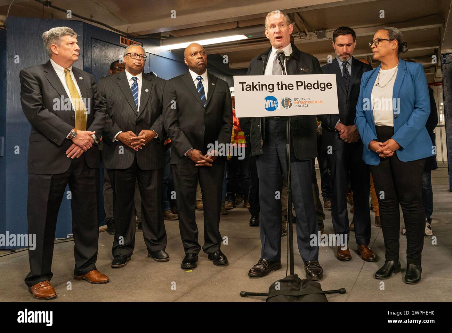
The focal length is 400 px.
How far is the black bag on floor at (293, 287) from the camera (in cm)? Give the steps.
Edge pixels: (265, 299), (327, 299)
True size across the view ≈ 36.2 cm
Size in the image = 327 - 265 = 62 px
Distance from the camera = focal length * true size / size in the image = 400 * 36.2 / 62 = 233.5 cm
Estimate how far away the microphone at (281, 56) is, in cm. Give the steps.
Edge pixels: (279, 49), (282, 64)
True size across the view ≈ 9.4 cm
Size in the image = sqrt((282 - 279)^2 + (64 - 49)^2) = 15 px
Distance from the camera = focal length * true size / size in the image = 400 * 9.4 / 15 = 250.7 cm
